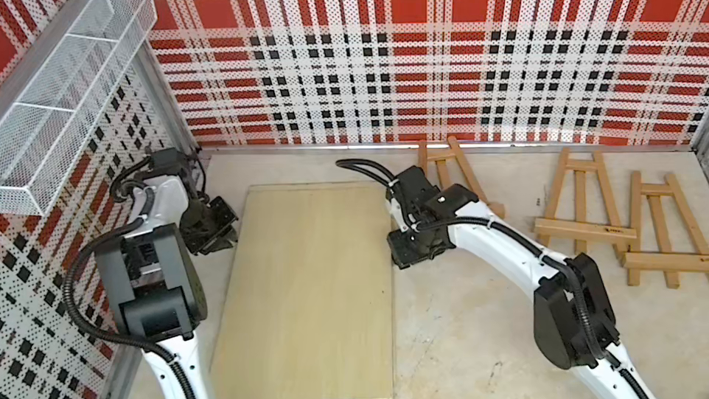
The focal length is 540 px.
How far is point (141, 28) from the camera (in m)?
0.838
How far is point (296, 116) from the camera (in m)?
1.224
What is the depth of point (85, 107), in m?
0.720
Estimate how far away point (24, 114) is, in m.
0.713
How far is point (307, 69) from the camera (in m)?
1.121
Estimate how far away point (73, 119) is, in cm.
69.8
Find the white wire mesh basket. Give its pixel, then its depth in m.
(17, 167), 0.695 m
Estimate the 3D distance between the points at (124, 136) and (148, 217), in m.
0.431
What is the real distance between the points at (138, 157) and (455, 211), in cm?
68.5
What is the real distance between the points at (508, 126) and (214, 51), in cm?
65.8
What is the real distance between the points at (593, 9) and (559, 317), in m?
0.641
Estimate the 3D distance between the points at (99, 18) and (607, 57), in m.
0.952
